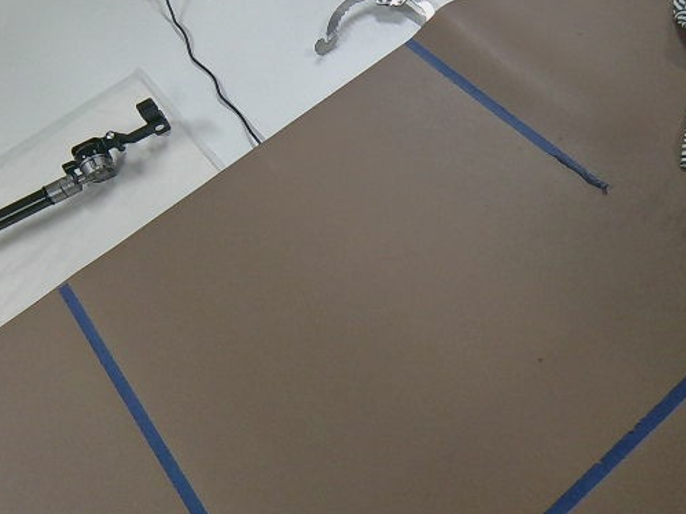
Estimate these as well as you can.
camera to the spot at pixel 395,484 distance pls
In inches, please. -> I'd estimate 17.7 inches.
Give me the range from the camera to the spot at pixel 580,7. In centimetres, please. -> It's roughly 62.5 centimetres from the lens.
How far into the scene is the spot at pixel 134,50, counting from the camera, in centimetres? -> Roughly 86.2 centimetres from the viewpoint.
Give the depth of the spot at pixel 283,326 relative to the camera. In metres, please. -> 0.522 metres or so.
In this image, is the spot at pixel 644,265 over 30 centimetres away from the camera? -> yes
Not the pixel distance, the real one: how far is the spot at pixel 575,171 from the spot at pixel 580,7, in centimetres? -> Close to 19.8 centimetres.
